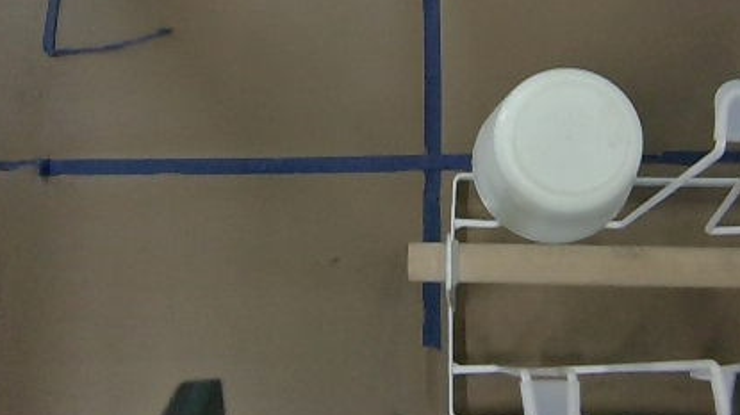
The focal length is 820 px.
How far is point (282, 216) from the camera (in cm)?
47.2
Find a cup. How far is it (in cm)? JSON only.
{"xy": [557, 155], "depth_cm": 34.7}
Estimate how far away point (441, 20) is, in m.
0.49
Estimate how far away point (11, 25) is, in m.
0.51
